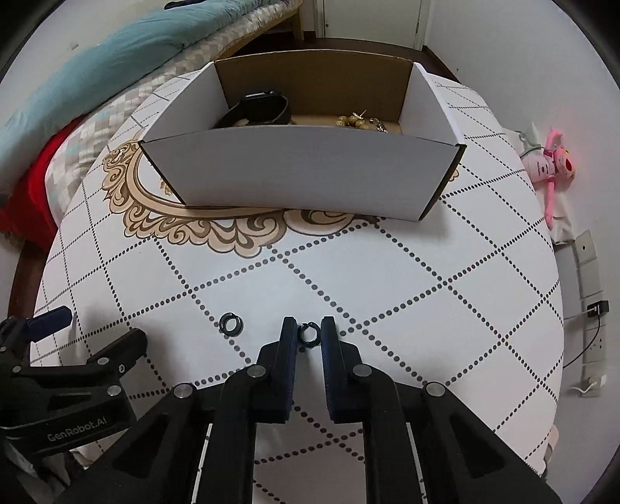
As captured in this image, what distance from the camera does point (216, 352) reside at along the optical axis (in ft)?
0.41

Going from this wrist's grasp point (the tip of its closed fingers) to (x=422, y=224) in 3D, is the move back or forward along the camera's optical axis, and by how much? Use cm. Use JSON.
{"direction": "forward", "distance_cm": 2.1}

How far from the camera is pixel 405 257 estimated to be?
0.14 m

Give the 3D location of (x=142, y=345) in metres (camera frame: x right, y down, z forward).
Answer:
(-0.108, 0.053, 0.122)

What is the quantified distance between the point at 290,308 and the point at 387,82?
196 millimetres

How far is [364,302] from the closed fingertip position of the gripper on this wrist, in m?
0.03

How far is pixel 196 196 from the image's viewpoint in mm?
153

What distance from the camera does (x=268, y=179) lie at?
13.2cm

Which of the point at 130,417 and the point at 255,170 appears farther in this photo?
the point at 255,170

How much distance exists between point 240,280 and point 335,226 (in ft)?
0.22

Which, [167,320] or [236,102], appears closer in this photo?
[167,320]

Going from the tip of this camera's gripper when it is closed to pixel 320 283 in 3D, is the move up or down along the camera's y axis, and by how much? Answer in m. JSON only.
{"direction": "up", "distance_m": 0.025}

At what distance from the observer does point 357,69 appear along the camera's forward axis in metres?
0.15

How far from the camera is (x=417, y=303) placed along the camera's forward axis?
13.1 centimetres

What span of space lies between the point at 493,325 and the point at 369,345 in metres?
0.09

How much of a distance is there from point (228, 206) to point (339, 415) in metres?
0.15

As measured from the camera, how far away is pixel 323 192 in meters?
0.14

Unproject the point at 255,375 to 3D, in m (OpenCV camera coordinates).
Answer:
(-0.018, 0.039, 0.076)

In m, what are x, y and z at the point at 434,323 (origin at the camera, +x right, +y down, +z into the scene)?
(0.075, 0.036, 0.126)

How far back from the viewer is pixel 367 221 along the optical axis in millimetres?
153

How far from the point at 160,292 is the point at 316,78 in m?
0.21

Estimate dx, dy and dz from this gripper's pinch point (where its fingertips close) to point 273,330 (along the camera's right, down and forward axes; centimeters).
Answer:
(-2.0, 0.1, 0.1)

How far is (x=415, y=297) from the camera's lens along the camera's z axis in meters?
0.13

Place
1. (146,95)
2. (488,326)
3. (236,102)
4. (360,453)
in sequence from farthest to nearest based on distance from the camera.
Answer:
1. (146,95)
2. (236,102)
3. (488,326)
4. (360,453)

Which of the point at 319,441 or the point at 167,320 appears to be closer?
the point at 319,441

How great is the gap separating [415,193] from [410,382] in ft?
0.35

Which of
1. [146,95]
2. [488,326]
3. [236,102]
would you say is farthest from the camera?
[146,95]
